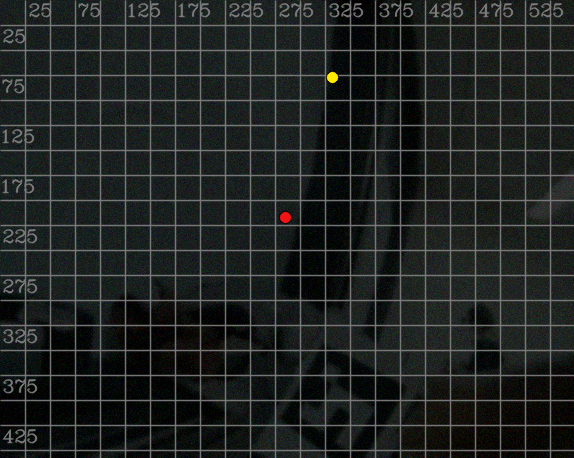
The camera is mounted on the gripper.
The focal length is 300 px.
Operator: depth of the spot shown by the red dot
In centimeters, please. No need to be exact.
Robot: 49 cm.
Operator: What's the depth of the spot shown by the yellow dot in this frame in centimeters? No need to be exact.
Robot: 60 cm.
